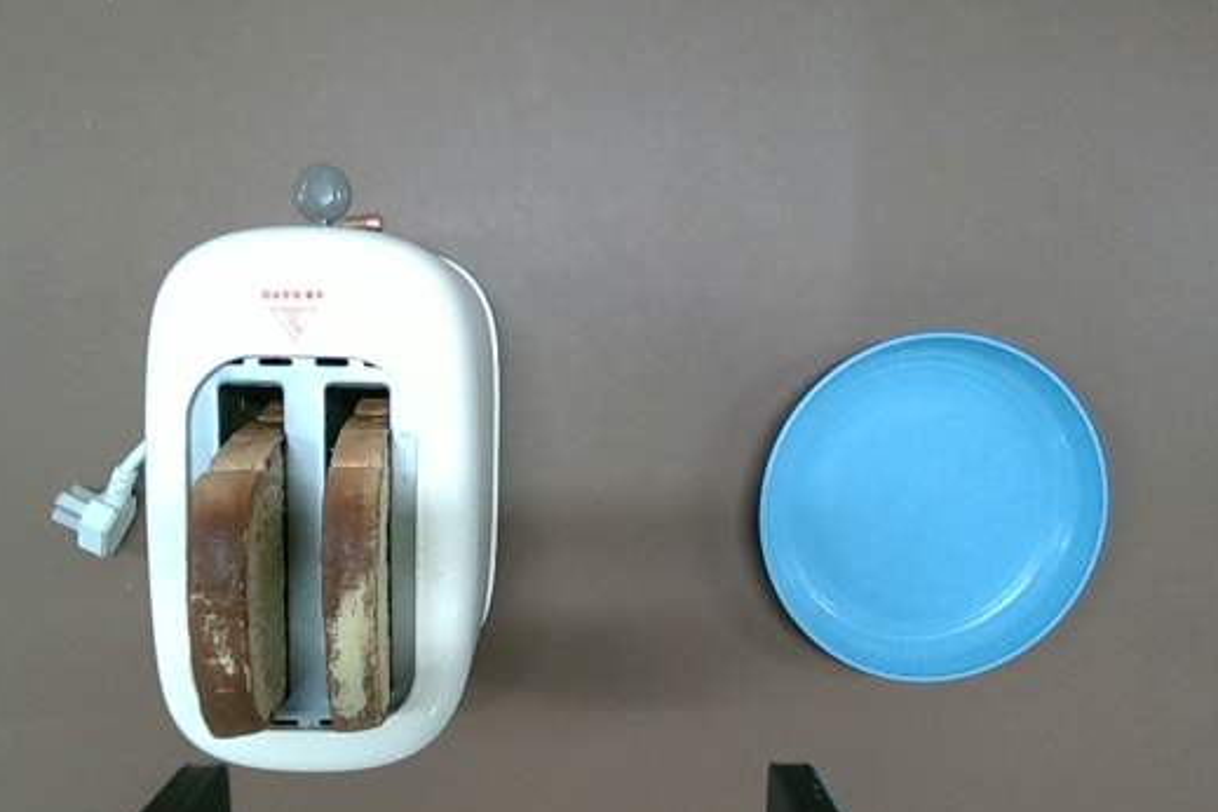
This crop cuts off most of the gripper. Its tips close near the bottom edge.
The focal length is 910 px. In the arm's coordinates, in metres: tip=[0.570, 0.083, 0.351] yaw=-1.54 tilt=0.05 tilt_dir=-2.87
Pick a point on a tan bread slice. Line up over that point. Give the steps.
Tan bread slice: pixel (355, 505)
Going straight down, the gripper lands at: (534, 462)
Gap right in the picture ≈ -0.054 m
Gap up in the picture ≈ 0.023 m (as if seen from straight overhead; perspective puts the point's pixel below the landing spot)
Picture right, in the arm's axes = (cos(yaw), sin(yaw)) = (cos(-1.54), sin(-1.54)) = (0.031, -1.000)
Picture up, in the arm's axes = (-sin(yaw), cos(yaw)) = (1.000, 0.031)
Move = gap right × picture right + gap up × picture up = -0.054 × (0.031, -1.000) + 0.023 × (1.000, 0.031) = (0.021, 0.055) m
New position = tip + move = (0.570, 0.083) + (0.021, 0.055) = (0.591, 0.138) m
Length of the move = √(0.021² + 0.055²) = 0.059 m
Lined up already (within 0.02 m)? 0.059 ≥ 0.02, so no
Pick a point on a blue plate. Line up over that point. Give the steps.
Blue plate: pixel (935, 494)
Going straight down, the gripper lands at: (534, 462)
Gap right in the picture ≈ 0.231 m
Gap up in the picture ≈ -0.024 m
Picture right, in the arm's axes = (cos(yaw), sin(yaw)) = (cos(-1.54), sin(-1.54)) = (0.031, -1.000)
Picture up, in the arm's axes = (-sin(yaw), cos(yaw)) = (1.000, 0.031)
Move = gap right × picture right + gap up × picture up = 0.231 × (0.031, -1.000) + (-0.024) × (1.000, 0.031) = (-0.017, -0.232) m
New position = tip + move = (0.570, 0.083) + (-0.017, -0.232) = (0.553, -0.149) m
Length of the move = √((-0.017)² + (-0.232)²) = 0.233 m
Lined up already (within 0.02 m)? 0.233 ≥ 0.02, so no
